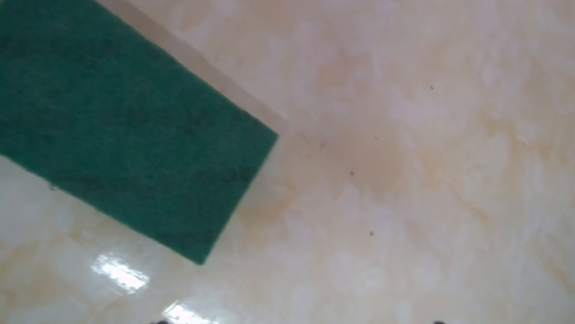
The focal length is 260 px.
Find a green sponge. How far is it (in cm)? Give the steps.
Position in the image: (104, 117)
Edge pixels: (62, 189), (151, 43)
Span in the image = √((151 - 62)² + (189 - 43)²) = 171 px
Actual span ≈ 6.9 cm
Depth = focal length · actual span / span in the image = 260 · 6.9 / 171 = 10.5 cm
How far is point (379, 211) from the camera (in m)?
0.165
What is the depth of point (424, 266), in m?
0.177
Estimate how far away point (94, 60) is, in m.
0.108
